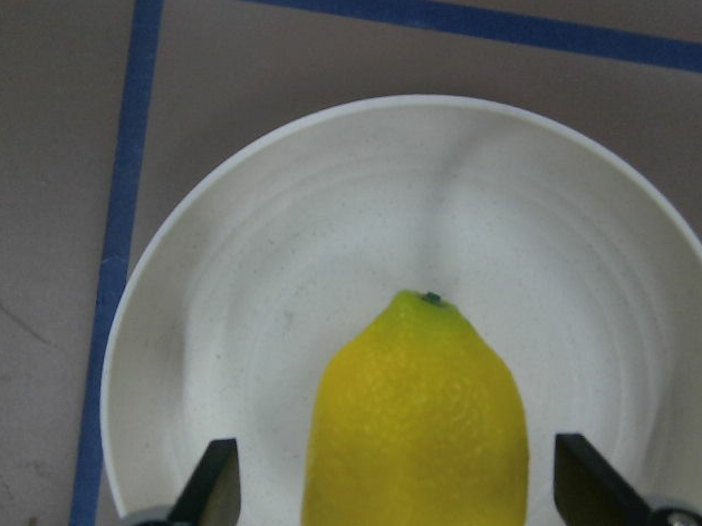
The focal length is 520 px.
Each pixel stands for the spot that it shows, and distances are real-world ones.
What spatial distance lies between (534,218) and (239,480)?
12.5 cm

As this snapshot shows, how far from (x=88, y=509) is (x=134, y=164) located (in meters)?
0.132

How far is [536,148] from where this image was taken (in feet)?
0.534

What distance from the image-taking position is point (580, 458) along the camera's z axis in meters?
0.129

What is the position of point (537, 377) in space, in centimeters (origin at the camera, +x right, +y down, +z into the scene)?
(6.6, 4.1, 18.3)

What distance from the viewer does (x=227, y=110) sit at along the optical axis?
0.184m

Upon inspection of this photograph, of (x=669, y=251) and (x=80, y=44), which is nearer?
(x=669, y=251)

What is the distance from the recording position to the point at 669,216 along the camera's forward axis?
15.8 centimetres

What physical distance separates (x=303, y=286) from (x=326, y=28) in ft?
0.297

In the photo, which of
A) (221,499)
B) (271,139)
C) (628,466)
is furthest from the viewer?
(628,466)

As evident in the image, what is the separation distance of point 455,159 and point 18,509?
8.21 inches

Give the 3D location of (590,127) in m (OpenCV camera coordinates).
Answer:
(0.083, -0.047, 0.178)

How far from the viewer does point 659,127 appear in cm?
17.7

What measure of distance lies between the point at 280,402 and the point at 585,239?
120mm

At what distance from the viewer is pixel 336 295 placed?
0.183 metres

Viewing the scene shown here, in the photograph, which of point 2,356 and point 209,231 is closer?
point 209,231

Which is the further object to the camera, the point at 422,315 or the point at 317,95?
the point at 317,95

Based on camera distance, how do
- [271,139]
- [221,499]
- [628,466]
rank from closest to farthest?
[221,499], [271,139], [628,466]

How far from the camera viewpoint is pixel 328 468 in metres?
0.131

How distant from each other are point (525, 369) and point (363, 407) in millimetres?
79

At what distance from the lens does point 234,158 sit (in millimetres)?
156

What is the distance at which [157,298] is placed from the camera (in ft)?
0.551

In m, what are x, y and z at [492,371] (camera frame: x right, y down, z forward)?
(0.038, 0.029, 0.137)
